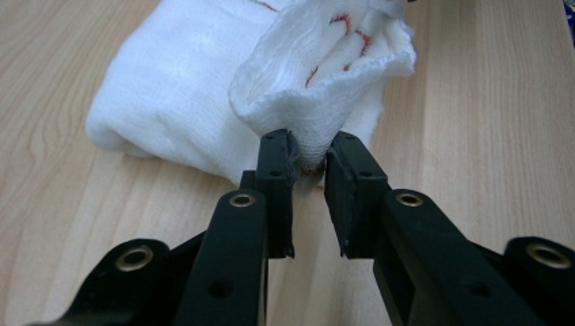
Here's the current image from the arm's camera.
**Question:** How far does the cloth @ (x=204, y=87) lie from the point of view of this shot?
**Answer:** Around 0.122 m

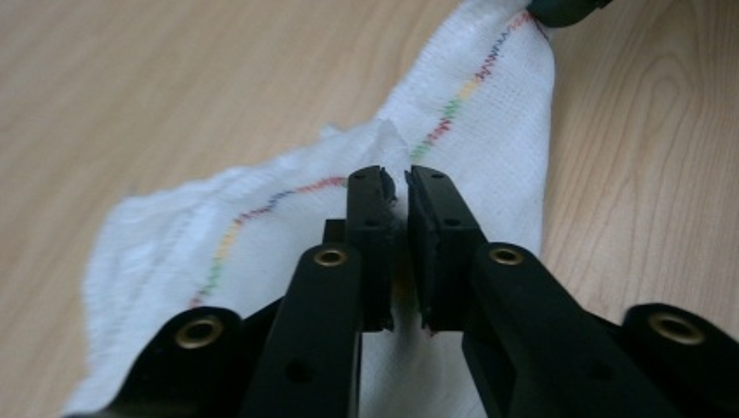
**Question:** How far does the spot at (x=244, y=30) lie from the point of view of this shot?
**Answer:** Around 0.212 m

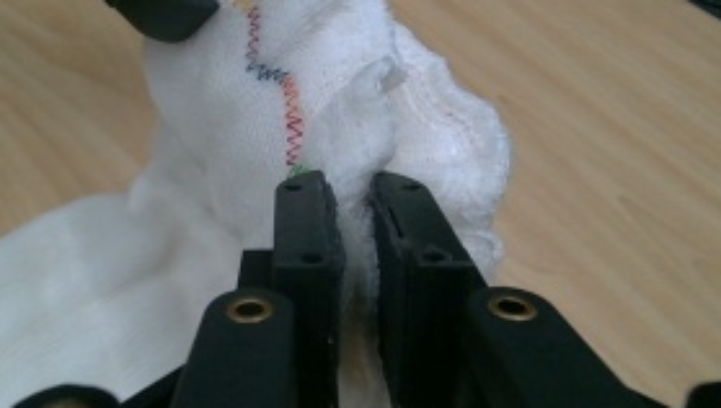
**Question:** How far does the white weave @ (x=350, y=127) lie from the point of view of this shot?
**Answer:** Around 0.108 m

